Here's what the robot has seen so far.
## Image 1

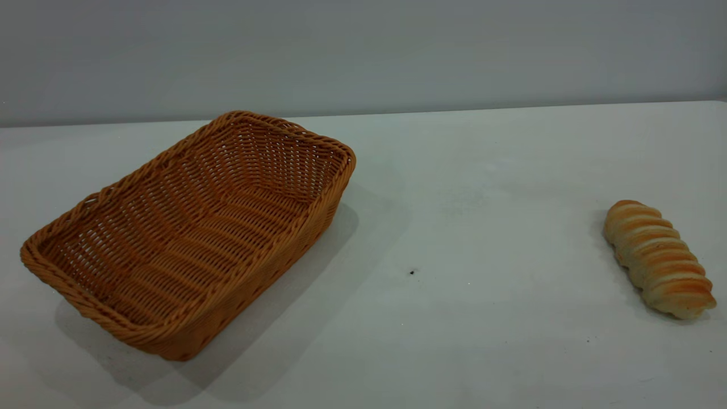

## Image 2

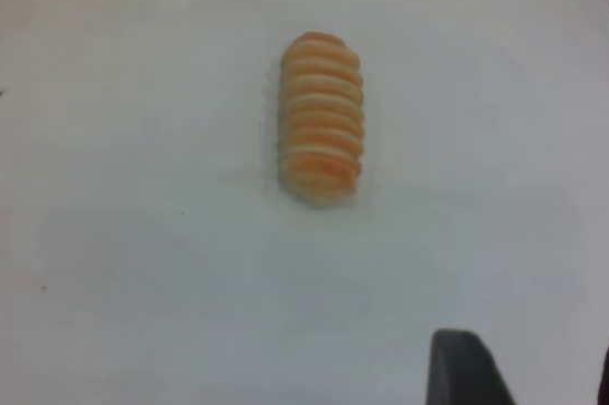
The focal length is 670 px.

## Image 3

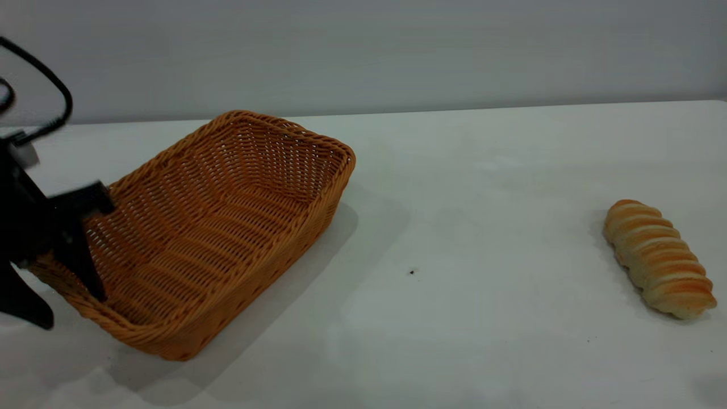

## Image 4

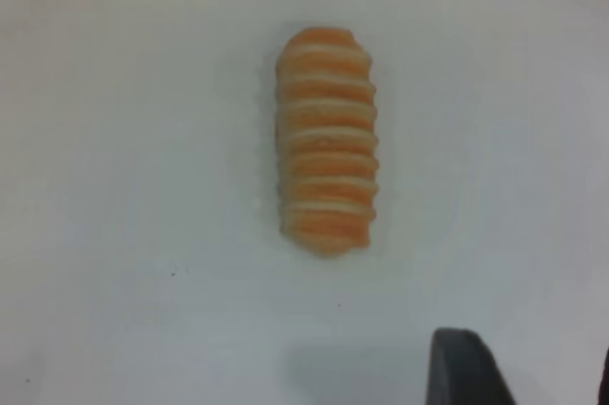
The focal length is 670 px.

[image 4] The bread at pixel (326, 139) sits 407 millimetres from the camera.
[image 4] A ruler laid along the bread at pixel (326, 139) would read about 148 millimetres.
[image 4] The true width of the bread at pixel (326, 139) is 63 millimetres.
